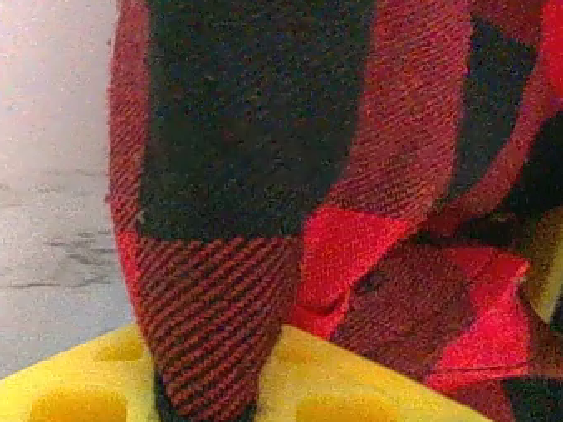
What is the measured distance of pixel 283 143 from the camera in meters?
0.066

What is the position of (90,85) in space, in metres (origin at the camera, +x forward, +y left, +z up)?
(0.146, 0.045, 0.029)

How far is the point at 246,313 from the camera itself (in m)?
0.065

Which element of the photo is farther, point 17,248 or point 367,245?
point 17,248

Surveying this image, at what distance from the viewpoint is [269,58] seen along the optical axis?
64mm

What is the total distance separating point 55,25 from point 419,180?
0.089 meters

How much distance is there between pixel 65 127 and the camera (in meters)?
0.145

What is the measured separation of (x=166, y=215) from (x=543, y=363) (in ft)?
0.496

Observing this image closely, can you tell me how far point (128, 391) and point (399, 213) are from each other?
0.051 meters

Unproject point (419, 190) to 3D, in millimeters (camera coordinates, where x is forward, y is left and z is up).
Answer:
(104, -21, 3)

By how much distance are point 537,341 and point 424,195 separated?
0.317 ft

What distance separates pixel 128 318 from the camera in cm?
16.0

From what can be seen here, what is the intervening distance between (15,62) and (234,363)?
10.1 centimetres

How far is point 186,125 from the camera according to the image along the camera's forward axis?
6.2 cm

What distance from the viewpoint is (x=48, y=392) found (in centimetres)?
7.0

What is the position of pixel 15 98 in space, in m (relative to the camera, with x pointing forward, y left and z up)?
(0.138, 0.059, 0.025)

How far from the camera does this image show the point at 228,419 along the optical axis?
67 mm

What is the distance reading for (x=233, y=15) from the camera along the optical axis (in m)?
0.062

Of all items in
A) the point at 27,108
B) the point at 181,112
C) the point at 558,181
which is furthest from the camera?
the point at 558,181

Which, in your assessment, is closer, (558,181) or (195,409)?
(195,409)

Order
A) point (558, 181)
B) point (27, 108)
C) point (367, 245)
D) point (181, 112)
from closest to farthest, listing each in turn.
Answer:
1. point (181, 112)
2. point (367, 245)
3. point (27, 108)
4. point (558, 181)

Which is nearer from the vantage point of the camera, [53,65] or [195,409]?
[195,409]

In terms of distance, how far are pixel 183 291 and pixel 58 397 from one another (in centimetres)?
2.0
